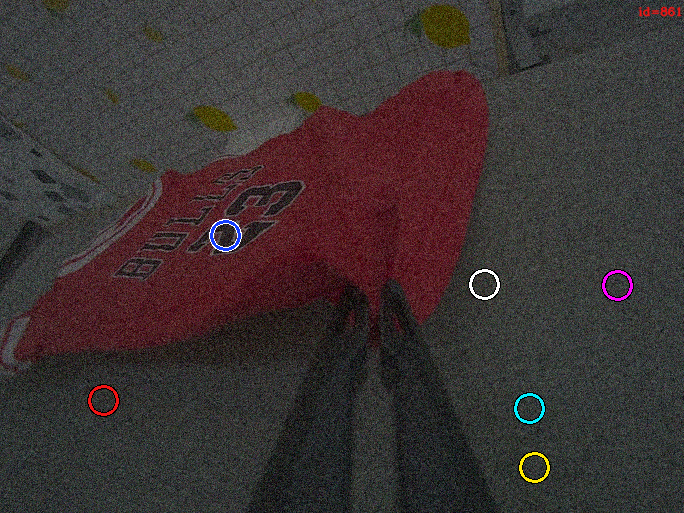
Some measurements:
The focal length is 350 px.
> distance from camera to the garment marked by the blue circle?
27.0cm.
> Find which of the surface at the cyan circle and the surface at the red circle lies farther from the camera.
The surface at the red circle.
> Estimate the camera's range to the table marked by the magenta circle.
14.1cm.
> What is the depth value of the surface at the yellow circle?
12.3cm.
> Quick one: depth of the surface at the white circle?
16.9cm.
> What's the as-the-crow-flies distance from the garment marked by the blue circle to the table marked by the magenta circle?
24.3cm.
